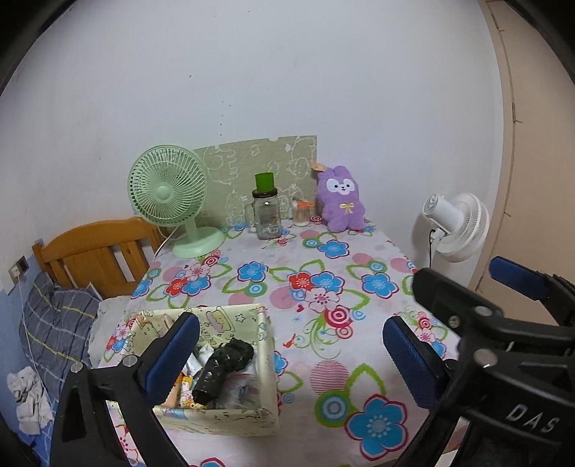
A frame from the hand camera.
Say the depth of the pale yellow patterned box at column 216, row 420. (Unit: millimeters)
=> Its depth is about 156 mm.
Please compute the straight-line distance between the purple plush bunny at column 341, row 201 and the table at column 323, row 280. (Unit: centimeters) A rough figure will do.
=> About 28 cm, straight-line.
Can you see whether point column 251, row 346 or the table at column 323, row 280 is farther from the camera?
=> My answer is the table at column 323, row 280.
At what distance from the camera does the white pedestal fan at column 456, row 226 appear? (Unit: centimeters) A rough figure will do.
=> The camera is 65 cm from the white pedestal fan at column 456, row 226.
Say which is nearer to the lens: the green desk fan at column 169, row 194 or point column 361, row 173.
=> Going with the green desk fan at column 169, row 194.
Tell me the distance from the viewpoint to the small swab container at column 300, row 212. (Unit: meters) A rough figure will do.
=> I'd estimate 0.68 m.
